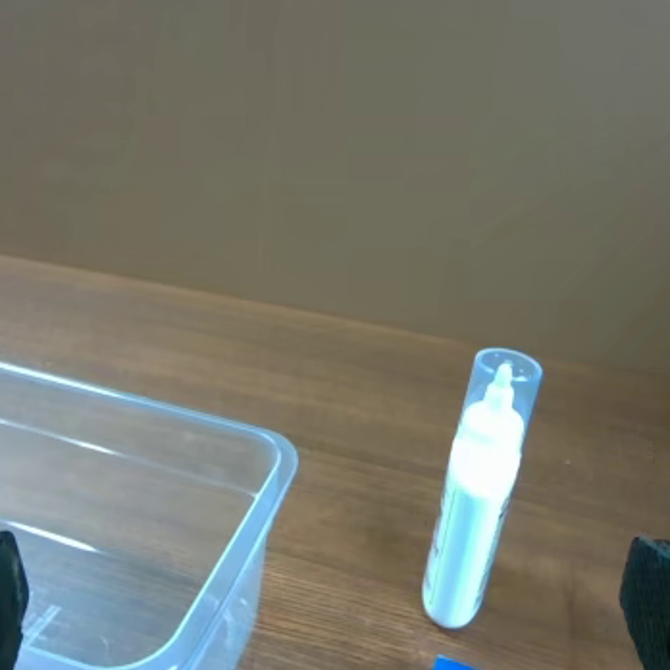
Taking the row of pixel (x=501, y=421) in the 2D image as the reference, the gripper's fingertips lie below it.
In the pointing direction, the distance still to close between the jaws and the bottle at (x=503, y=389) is 164 millimetres.
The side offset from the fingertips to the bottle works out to 69 millimetres to the right.
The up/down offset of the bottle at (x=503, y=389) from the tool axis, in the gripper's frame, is 61 millimetres down.
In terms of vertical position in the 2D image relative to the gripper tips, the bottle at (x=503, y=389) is further up.
